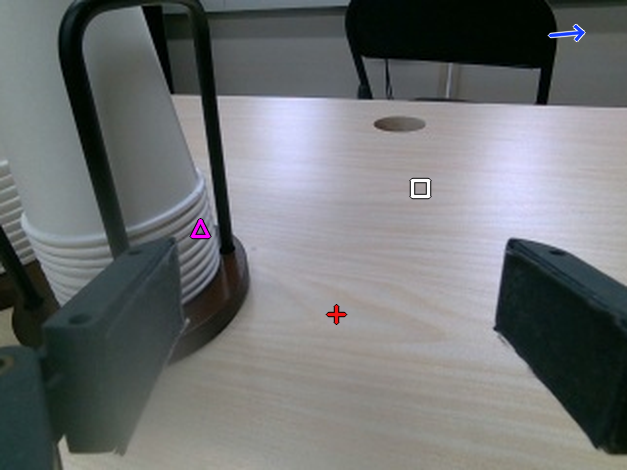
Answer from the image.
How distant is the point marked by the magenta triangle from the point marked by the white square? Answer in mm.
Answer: around 168 mm
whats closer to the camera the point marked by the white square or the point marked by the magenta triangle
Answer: the point marked by the magenta triangle
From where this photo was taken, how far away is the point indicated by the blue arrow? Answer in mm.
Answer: around 1244 mm
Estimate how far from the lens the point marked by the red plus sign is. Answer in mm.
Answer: around 192 mm
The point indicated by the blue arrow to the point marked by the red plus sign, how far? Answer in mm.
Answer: around 1446 mm
